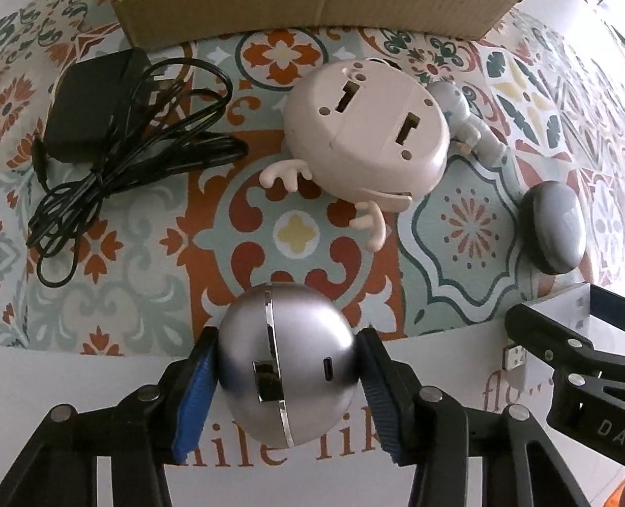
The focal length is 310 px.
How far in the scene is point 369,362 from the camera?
0.323 feet

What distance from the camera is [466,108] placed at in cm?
13.1

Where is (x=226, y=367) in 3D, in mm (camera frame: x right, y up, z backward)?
(-29, -39, -98)

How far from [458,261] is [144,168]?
150mm

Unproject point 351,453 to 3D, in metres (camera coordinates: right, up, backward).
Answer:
(0.020, -0.095, -0.127)

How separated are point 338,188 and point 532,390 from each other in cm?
17.5

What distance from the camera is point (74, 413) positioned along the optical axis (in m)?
0.056

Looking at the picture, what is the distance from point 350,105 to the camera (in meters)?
0.108

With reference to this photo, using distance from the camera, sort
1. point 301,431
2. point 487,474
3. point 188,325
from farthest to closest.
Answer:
point 188,325 > point 301,431 > point 487,474

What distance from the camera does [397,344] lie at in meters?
0.136

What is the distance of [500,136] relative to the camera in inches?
6.40

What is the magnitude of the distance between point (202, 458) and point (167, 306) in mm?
74

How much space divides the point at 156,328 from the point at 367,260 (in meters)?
0.097

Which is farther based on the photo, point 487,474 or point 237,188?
point 237,188

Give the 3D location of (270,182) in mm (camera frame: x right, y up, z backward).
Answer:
(-15, 25, -108)

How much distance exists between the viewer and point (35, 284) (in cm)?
11.0

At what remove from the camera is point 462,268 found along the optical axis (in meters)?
0.146

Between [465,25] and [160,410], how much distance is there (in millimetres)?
254

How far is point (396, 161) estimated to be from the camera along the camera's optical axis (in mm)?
105

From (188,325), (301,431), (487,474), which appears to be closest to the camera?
(487,474)

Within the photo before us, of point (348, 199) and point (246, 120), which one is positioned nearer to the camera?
point (348, 199)

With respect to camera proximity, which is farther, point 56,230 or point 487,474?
point 56,230
